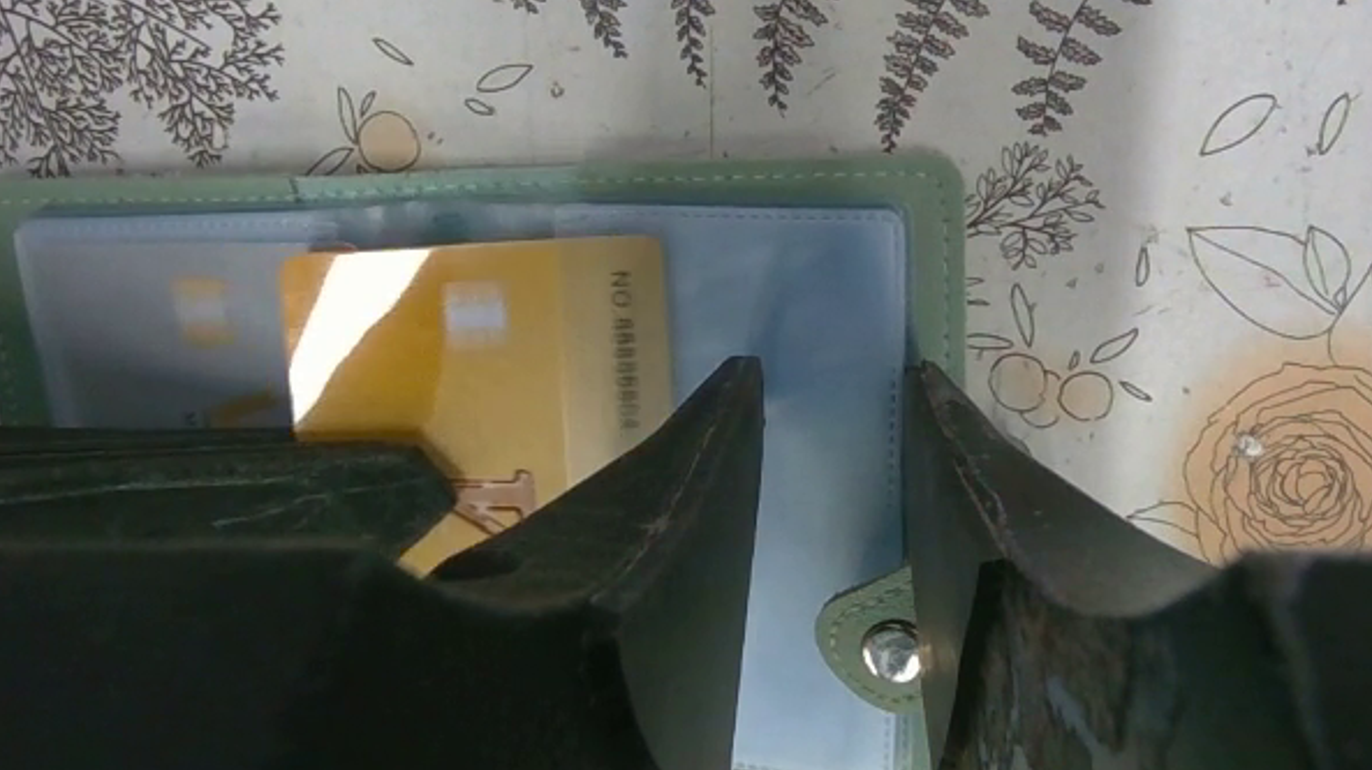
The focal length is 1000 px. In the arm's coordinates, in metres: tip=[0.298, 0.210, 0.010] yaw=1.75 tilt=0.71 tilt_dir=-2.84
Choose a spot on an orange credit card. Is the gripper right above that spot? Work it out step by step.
Orange credit card: pixel (480, 357)
Going straight down, the gripper lands at: (833, 377)
Error right in the picture ≈ -0.052 m
Error up in the picture ≈ 0.004 m
Picture right, in the arm's axes = (cos(yaw), sin(yaw)) = (cos(1.75), sin(1.75)) = (-0.178, 0.984)
Picture up, in the arm's axes = (-sin(yaw), cos(yaw)) = (-0.984, -0.178)
Move = error right × picture right + error up × picture up = -0.052 × (-0.178, 0.984) + 0.004 × (-0.984, -0.178) = (0.005, -0.052) m
Target = tip + move = (0.298, 0.210) + (0.005, -0.052) = (0.303, 0.158) m
Distance to move = √(0.005² + (-0.052)²) = 0.052 m
Lined up (within 0.02 m)? 0.052 ≥ 0.02, so no
